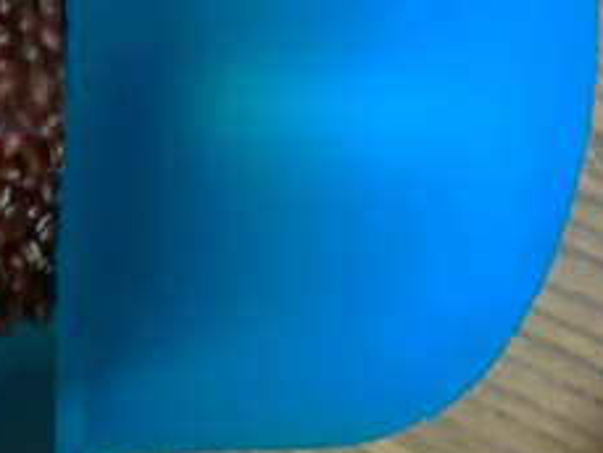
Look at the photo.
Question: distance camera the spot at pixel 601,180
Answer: 292 mm

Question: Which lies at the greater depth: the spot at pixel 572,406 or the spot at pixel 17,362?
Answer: The spot at pixel 572,406

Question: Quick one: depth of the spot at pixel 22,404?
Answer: 178 mm

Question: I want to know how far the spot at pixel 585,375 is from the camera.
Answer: 303 mm

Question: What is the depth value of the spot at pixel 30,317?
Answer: 203 mm

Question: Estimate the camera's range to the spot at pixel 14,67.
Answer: 185 mm

